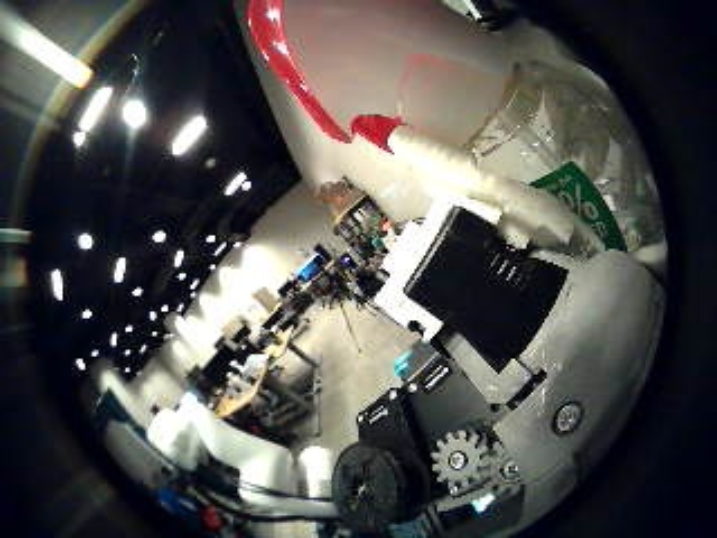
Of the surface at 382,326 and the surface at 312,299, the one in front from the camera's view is the surface at 382,326.
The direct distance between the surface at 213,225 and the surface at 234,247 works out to 1.64 m.
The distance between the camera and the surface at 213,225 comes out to 3.82 m.
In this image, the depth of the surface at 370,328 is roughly 2.37 m.
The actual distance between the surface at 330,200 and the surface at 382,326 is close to 1.83 m.
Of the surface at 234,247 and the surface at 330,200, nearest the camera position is the surface at 330,200.
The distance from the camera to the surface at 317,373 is 2.22 m.
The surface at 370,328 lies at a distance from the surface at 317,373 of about 1.05 m.
